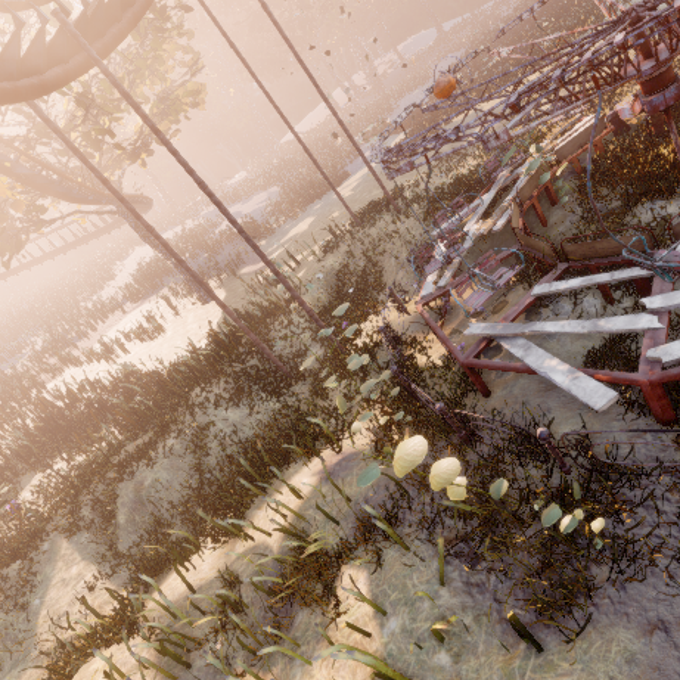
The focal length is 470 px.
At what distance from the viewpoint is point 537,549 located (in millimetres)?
5440

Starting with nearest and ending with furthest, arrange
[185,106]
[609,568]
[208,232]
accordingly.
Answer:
[609,568] → [185,106] → [208,232]

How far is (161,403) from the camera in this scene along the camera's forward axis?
17.3 metres

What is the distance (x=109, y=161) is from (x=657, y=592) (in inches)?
1247

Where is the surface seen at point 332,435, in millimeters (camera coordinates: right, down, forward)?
(-114, 2045, 10053)

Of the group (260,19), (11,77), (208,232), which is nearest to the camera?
(11,77)

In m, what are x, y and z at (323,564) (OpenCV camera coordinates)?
(-0.24, 3.72, 7.81)

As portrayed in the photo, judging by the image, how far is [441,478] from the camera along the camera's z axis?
5.24 meters

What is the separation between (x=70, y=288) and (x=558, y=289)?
51.9 meters

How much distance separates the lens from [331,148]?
161 feet

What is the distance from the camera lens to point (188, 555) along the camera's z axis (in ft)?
37.0

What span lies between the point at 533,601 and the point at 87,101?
23912 mm

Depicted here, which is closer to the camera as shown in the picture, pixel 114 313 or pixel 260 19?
pixel 114 313

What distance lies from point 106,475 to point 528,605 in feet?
41.8

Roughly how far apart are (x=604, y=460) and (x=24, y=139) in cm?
2135

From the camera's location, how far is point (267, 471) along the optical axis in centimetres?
1103

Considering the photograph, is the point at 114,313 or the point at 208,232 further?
the point at 208,232

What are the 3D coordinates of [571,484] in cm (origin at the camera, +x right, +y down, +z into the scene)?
(282, 176, 543)

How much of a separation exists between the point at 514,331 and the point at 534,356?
2.20 feet

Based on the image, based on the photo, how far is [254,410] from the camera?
14109 mm

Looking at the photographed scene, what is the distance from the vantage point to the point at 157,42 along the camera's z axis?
22008 millimetres

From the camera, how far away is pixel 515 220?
10384 millimetres

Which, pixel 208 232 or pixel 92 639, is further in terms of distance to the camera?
pixel 208 232
